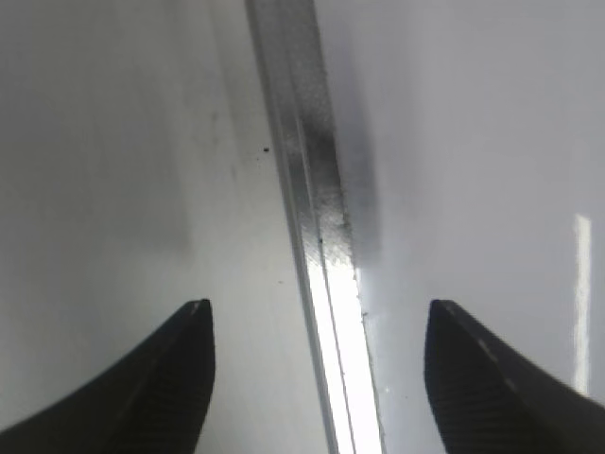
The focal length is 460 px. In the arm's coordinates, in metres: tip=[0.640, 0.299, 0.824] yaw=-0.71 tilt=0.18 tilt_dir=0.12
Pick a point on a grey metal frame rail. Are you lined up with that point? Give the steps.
Grey metal frame rail: at (307, 218)
Spot straight below the gripper: (291, 265)
Gap right in the picture ≈ 0.005 m
Gap up in the picture ≈ 0.019 m
Picture right, in the arm's axes = (cos(yaw), sin(yaw)) = (cos(-0.71), sin(-0.71)) = (0.758, -0.652)
Picture up, in the arm's axes = (-sin(yaw), cos(yaw)) = (0.652, 0.758)
Move = gap right · picture right + gap up · picture up = 0.005 · (0.758, -0.652) + 0.019 · (0.652, 0.758) = (0.016, 0.011) m
Target = tip + move = (0.640, 0.299) + (0.016, 0.011) = (0.656, 0.310) m
Distance to move = √(0.016² + 0.011²) = 0.019 m
Lined up (within 0.02 m)? 0.019 < 0.02, so yes
